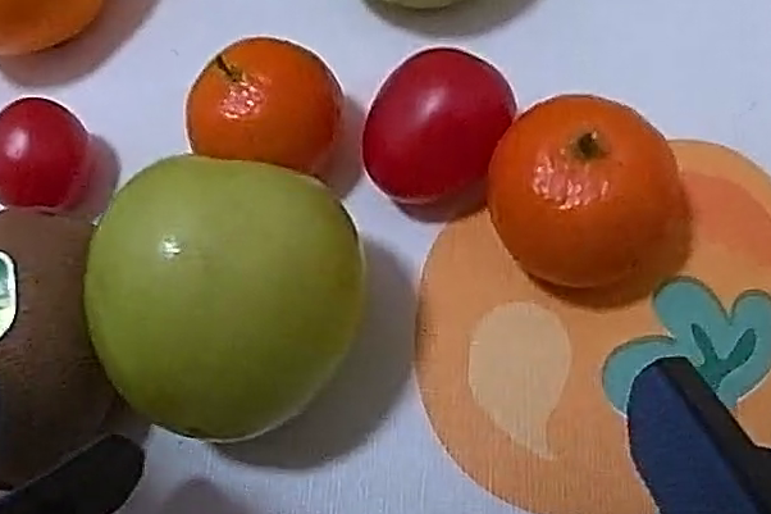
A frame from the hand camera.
For the apple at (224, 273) to come early in a sideways sweep across the picture, which side should the sweep start on, left or right? Format: JSON
=> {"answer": "left"}
Suppose the photo fades out column by column, beginning on the left. Is the apple gone before the middle of the picture? Format: JSON
=> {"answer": "yes"}
